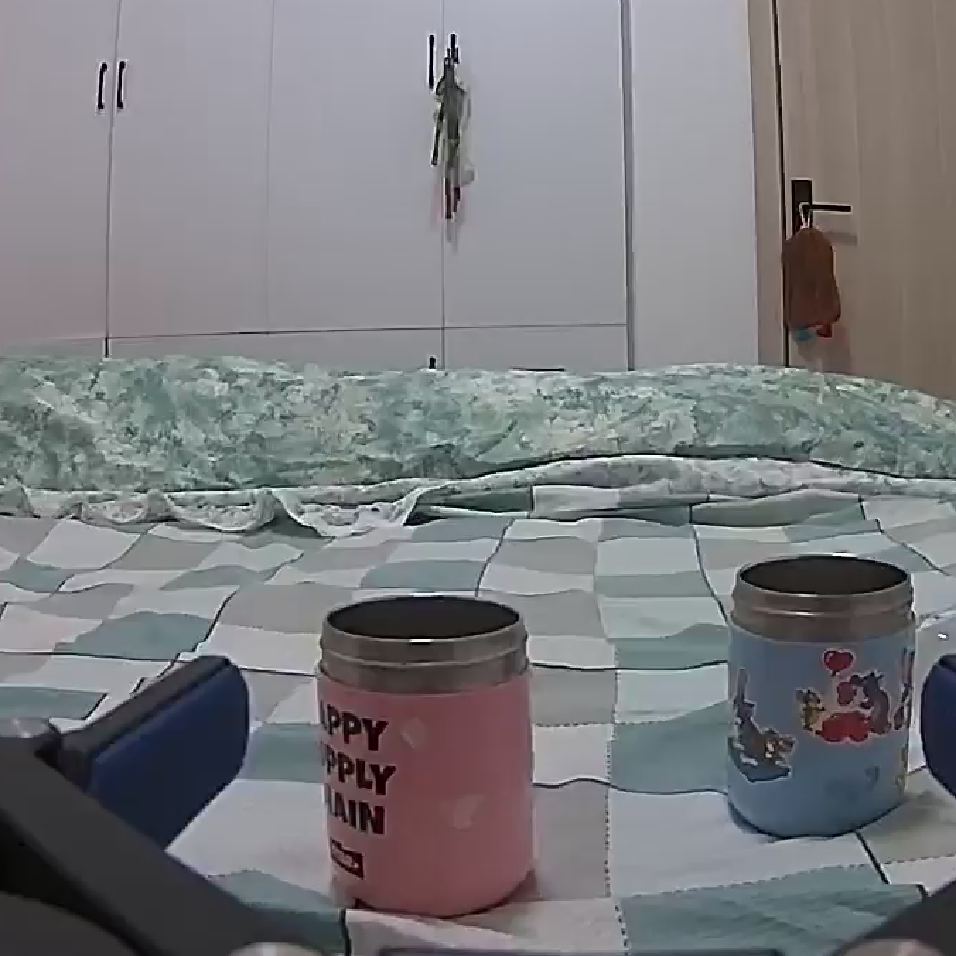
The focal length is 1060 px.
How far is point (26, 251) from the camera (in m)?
2.41
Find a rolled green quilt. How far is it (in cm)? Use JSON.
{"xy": [382, 437], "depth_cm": 129.3}
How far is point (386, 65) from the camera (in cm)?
240.1
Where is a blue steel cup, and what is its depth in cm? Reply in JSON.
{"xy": [820, 702], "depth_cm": 40.5}
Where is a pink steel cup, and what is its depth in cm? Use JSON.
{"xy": [427, 762], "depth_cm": 34.9}
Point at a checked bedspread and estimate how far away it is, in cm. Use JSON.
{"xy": [28, 593], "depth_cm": 82.3}
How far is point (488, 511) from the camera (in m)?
1.19
